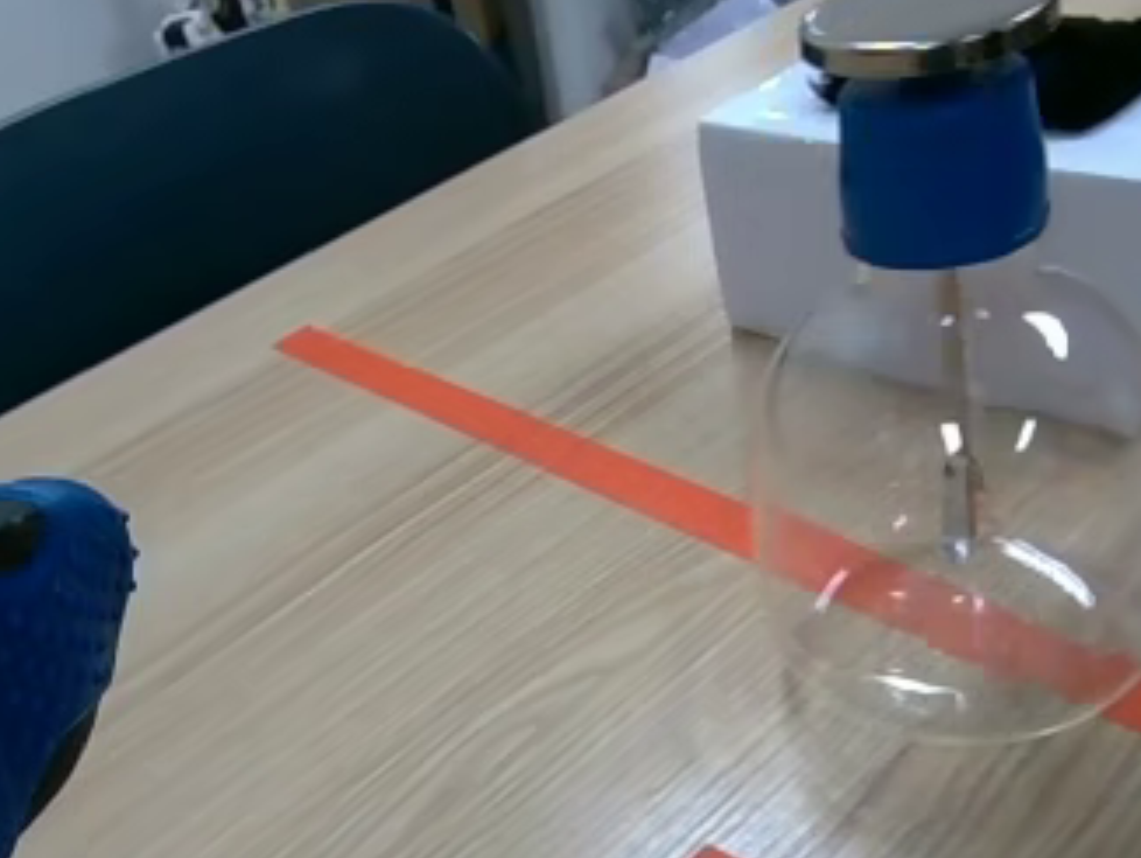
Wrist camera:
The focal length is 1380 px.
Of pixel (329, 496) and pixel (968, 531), pixel (329, 496) is lower.
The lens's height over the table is 9.1 inches.
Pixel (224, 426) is 0.0 inches above the table.
